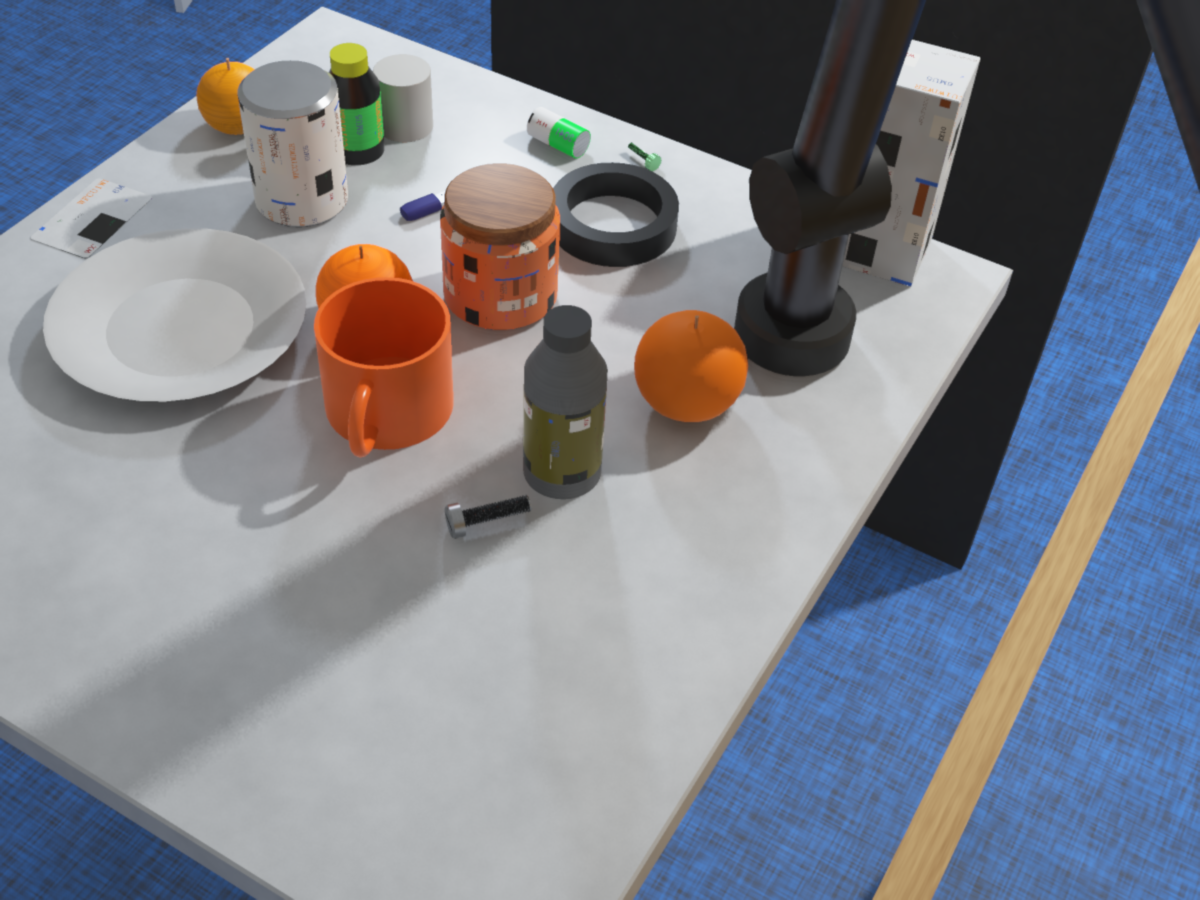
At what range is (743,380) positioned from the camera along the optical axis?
1014 mm

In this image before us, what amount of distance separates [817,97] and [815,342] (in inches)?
7.70

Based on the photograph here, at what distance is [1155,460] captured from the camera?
6.618 feet

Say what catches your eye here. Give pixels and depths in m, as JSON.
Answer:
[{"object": "plate", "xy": [174, 314], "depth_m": 1.088}, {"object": "jar", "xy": [500, 246], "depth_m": 1.037}]

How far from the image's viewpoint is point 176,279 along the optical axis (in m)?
1.114

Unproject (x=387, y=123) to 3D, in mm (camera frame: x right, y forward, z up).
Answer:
(-179, 1239, 275)

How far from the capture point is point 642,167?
1.200 m

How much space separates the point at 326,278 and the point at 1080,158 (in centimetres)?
77.3

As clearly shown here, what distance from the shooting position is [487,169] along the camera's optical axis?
107.1 cm

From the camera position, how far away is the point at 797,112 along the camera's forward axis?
1.556m

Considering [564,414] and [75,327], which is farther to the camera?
[75,327]

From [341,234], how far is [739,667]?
0.494 metres

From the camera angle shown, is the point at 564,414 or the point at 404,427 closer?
the point at 564,414

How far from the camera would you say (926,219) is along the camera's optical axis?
43.37 inches

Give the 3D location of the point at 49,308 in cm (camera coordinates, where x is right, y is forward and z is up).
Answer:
(-39.8, 106.3, 10.2)

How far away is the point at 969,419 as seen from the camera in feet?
5.592

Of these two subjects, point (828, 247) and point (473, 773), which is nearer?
point (473, 773)

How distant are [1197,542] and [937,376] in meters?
1.006
